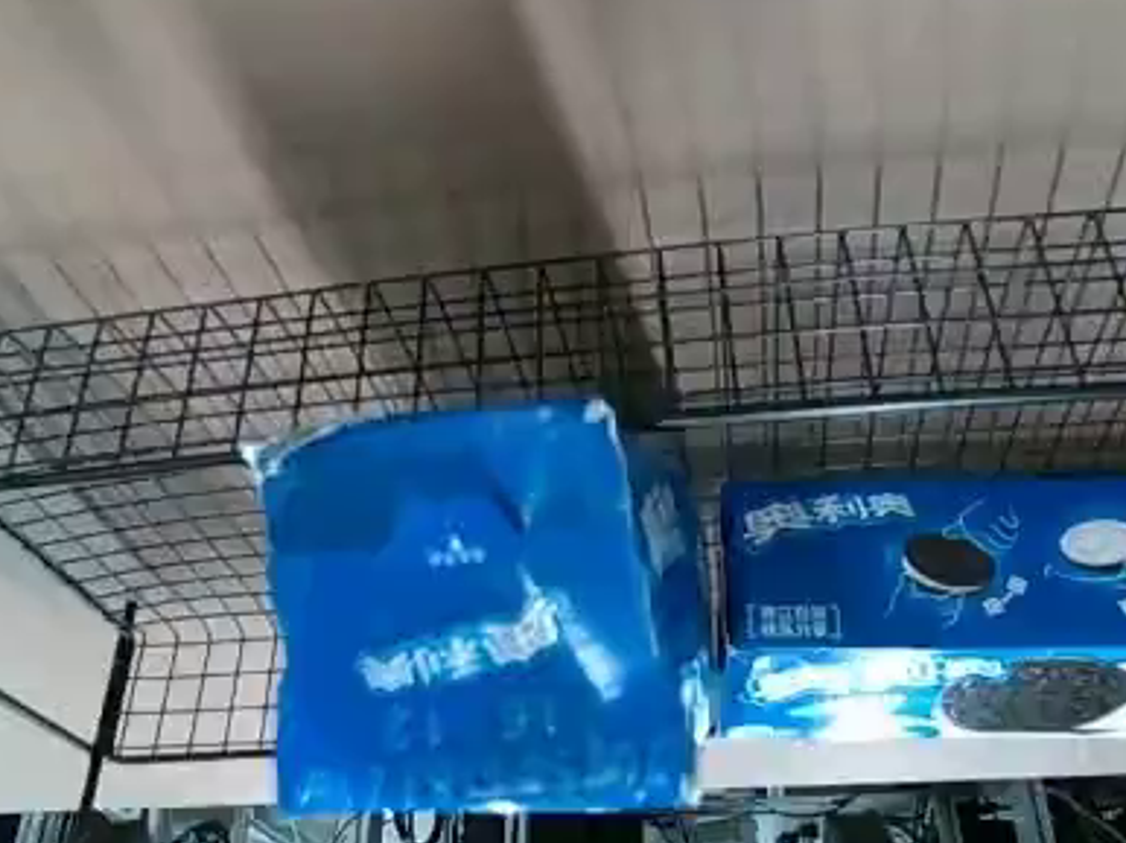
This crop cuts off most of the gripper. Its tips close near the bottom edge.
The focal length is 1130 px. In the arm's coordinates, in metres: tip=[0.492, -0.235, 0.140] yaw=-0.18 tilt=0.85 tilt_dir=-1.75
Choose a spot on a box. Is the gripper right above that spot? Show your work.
Box: pixel (897, 605)
Going straight down, the gripper lands at: (516, 143)
Offset right in the picture ~ 0.095 m
Offset up in the picture ~ -0.109 m
Picture right, in the arm's axes = (cos(yaw), sin(yaw)) = (cos(-0.18), sin(-0.18)) = (0.984, -0.179)
Picture up, in the arm's axes = (-sin(yaw), cos(yaw)) = (0.179, 0.984)
Move = offset right * picture right + offset up * picture up = 0.095 * (0.984, -0.179) + (-0.109) * (0.179, 0.984) = (0.074, -0.124) m
New position = tip + move = (0.492, -0.235) + (0.074, -0.124) = (0.566, -0.359) m
Distance to move = sqrt(0.074**2 + (-0.124)**2) = 0.144 m
Lined up (within 0.02 m)? 0.144 >= 0.02, so no
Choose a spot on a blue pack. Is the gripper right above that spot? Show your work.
Blue pack: pixel (488, 599)
Going straight down, the gripper lands at: (516, 143)
Offset right in the picture ~ -0.004 m
Offset up in the picture ~ -0.026 m
Picture right, in the arm's axes = (cos(yaw), sin(yaw)) = (cos(-0.18), sin(-0.18)) = (0.984, -0.179)
Picture up, in the arm's axes = (-sin(yaw), cos(yaw)) = (0.179, 0.984)
Move = offset right * picture right + offset up * picture up = -0.004 * (0.984, -0.179) + (-0.026) * (0.179, 0.984) = (-0.009, -0.025) m
New position = tip + move = (0.492, -0.235) + (-0.009, -0.025) = (0.483, -0.260) m
Distance to move = sqrt((-0.009)**2 + (-0.025)**2) = 0.027 m
Lined up (within 0.02 m)? 0.027 >= 0.02, so no
